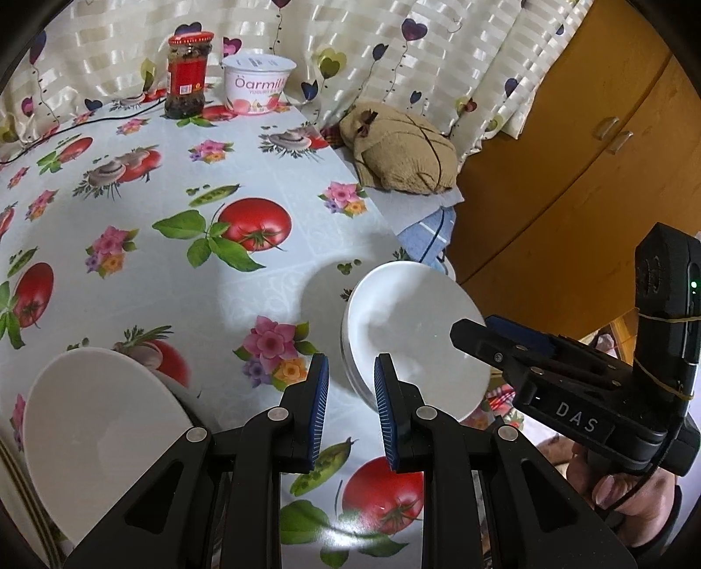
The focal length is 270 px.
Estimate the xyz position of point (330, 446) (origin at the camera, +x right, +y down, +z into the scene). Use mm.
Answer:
(-12, 104, 163)

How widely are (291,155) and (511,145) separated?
721 millimetres

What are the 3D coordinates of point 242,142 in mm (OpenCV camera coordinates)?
(-135, -192, 284)

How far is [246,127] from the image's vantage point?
30.4 cm

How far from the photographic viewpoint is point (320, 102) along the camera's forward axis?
0.458 m

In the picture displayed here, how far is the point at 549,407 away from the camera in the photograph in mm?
78

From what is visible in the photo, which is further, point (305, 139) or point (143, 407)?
point (305, 139)

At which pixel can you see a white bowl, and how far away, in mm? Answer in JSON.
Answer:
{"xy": [412, 337], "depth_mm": 183}

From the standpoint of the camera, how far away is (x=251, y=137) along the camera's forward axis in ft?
0.967

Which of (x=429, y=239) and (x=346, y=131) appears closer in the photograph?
(x=346, y=131)

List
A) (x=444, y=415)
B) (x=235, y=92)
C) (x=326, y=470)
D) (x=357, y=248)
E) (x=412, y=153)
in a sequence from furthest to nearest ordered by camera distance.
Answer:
(x=412, y=153)
(x=235, y=92)
(x=357, y=248)
(x=326, y=470)
(x=444, y=415)

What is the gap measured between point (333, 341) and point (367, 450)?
86 millimetres

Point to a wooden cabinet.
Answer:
(570, 175)

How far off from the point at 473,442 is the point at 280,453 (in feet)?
0.187

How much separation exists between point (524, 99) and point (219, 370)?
915mm

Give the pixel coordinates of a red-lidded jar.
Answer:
(187,77)

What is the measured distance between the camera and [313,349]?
0.633 feet

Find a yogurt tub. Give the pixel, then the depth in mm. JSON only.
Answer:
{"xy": [259, 86], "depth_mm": 279}

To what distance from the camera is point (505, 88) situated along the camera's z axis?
463mm

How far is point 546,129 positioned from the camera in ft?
1.674

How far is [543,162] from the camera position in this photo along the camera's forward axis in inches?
22.27

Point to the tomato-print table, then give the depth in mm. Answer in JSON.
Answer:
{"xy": [246, 272], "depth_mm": 203}
